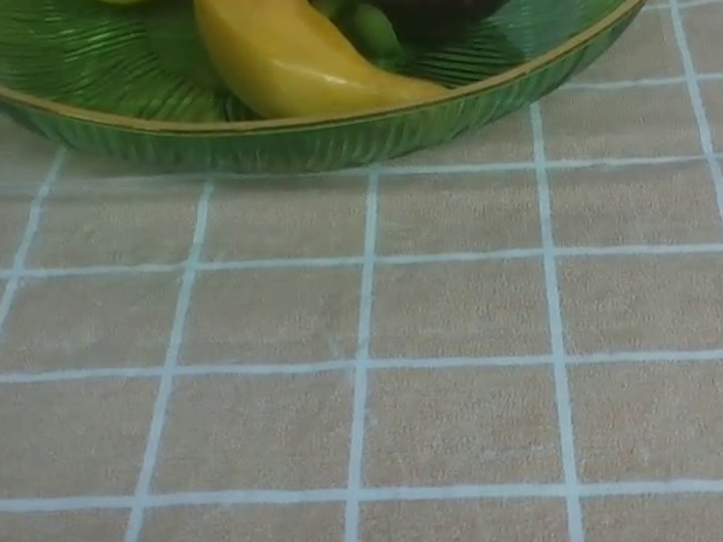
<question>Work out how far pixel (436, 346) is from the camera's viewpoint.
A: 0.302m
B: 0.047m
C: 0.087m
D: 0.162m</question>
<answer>A</answer>
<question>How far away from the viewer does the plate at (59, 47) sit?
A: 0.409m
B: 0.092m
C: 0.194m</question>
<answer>A</answer>
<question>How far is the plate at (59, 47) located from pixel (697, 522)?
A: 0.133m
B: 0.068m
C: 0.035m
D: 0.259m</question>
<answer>D</answer>
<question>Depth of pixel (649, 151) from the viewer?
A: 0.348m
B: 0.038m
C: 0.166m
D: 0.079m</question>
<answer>A</answer>
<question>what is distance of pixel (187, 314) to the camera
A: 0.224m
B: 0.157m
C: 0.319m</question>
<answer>C</answer>
